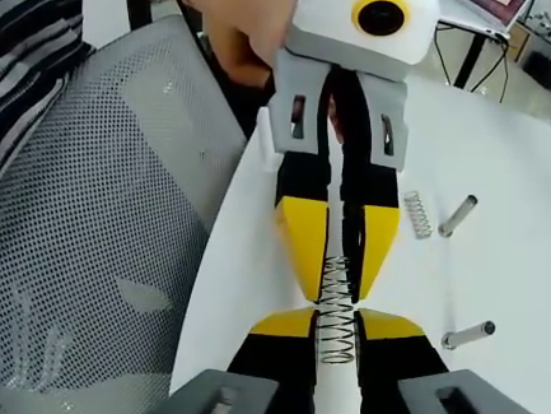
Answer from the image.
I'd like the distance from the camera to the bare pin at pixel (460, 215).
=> It's about 8.1 inches away.
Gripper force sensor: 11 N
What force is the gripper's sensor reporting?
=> The gripper's force sensor is reporting 11 N.
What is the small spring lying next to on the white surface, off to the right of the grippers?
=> The small spring is lying next to a metal pin.
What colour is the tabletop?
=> White
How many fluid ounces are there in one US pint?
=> There are 16 US fluid ounces in one US pint.
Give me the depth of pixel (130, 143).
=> I'd say 7.5 inches.
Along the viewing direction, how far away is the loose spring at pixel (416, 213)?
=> Close to 10.0 inches.
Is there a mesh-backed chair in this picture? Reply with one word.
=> Yes
